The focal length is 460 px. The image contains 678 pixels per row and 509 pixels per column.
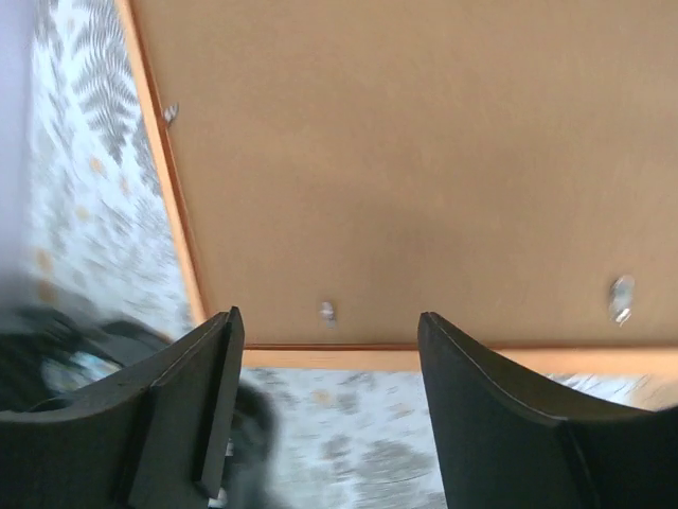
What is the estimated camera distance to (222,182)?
345mm

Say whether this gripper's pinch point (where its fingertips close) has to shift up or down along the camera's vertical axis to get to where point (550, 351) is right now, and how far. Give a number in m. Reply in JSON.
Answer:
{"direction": "down", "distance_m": 0.034}

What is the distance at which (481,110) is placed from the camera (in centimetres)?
24.1

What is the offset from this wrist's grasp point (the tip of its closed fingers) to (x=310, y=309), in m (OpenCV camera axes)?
(-0.017, 0.019, 0.181)

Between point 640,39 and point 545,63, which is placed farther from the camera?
point 545,63

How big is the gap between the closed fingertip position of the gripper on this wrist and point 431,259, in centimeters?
13.8

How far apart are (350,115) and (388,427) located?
21.8 centimetres

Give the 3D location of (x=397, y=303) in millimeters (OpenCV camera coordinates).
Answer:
(38, 32, 292)

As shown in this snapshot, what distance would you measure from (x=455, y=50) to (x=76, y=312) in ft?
1.548

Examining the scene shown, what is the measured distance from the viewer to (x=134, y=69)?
37.0cm

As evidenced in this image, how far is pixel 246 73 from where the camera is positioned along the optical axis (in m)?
0.313

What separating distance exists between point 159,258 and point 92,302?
0.132 metres

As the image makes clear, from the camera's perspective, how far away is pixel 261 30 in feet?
0.980

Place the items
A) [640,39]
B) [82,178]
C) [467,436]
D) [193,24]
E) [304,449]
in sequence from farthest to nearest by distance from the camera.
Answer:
[82,178] > [304,449] > [193,24] > [640,39] > [467,436]

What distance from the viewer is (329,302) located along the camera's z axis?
319 mm

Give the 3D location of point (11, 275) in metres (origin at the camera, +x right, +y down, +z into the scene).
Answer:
(-0.377, 0.024, 0.517)

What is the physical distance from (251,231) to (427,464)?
21.0cm

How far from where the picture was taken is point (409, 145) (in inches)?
10.43

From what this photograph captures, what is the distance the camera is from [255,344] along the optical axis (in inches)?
14.33

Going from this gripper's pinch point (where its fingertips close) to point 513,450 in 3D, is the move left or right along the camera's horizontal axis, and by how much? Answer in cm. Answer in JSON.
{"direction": "right", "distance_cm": 3.0}

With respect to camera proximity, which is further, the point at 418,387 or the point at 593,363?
the point at 418,387

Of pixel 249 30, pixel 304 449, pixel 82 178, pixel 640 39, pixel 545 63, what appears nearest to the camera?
pixel 640 39

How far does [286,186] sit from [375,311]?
0.343 ft

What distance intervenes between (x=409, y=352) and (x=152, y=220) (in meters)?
0.257

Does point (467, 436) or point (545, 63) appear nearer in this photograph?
point (467, 436)

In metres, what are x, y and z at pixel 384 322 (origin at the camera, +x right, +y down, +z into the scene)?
(0.030, 0.045, 0.301)

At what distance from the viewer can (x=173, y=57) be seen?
347mm
